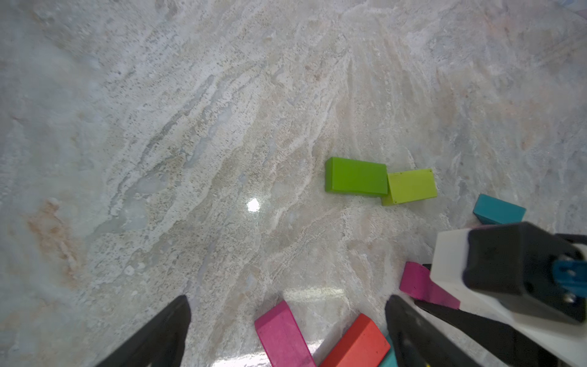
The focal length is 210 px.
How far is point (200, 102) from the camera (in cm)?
17.8
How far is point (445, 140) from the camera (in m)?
0.254
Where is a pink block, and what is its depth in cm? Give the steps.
Position in the image: (276, 326)
Edge pixels: (264, 349), (301, 333)
Size in pixels = sqrt((301 - 264)^2 + (349 - 333)^2) = 40 px
True size ≈ 2.9 cm
Distance = focal length * true size / size in pixels = 210 * 2.9 / 40 = 15.2 cm
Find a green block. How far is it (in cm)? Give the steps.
Position in the image: (357, 177)
Edge pixels: (325, 174), (387, 179)
Size in pixels = sqrt((387 - 325)^2 + (179 - 174)^2) = 62 px
True size ≈ 6.2 cm
Distance = focal length * true size / size in pixels = 210 * 6.2 / 62 = 21.0 cm
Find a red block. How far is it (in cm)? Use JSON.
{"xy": [361, 348], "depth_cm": 17.2}
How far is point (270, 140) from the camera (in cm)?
19.0
